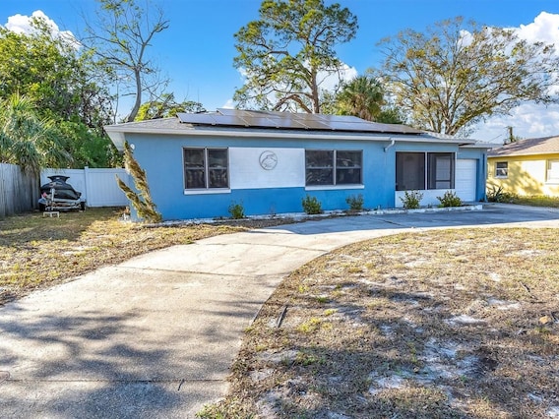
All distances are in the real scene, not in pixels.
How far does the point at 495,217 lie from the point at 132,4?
23.0 metres

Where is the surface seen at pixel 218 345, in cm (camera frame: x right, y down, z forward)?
(-52, 116, 307)

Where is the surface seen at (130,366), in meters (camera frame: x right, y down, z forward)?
(-1.14, 1.20, 2.73)

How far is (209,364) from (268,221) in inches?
298

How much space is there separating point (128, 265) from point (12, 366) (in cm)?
302

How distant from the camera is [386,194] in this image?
13.1 m

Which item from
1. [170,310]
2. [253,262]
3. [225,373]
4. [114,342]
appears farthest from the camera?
[253,262]

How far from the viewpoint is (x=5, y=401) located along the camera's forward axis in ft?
7.48

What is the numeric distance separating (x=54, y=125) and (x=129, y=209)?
8.86 meters

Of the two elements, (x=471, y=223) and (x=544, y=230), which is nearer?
(x=544, y=230)

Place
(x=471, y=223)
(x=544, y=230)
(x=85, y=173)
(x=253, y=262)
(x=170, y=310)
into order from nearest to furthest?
(x=170, y=310) < (x=253, y=262) < (x=544, y=230) < (x=471, y=223) < (x=85, y=173)

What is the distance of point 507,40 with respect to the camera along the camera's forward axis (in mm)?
21707

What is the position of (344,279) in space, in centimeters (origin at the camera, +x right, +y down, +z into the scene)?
(86, 93, 482)

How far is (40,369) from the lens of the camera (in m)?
2.69

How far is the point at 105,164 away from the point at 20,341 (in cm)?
1824

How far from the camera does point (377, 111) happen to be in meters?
20.8

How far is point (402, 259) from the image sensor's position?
5.89 m

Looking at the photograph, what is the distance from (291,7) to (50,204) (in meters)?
18.7

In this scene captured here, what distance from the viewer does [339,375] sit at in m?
2.55

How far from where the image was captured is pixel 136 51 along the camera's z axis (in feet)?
75.2

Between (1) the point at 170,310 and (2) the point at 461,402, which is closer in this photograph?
(2) the point at 461,402

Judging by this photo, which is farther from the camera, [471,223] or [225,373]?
[471,223]

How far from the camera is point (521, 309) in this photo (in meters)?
3.68
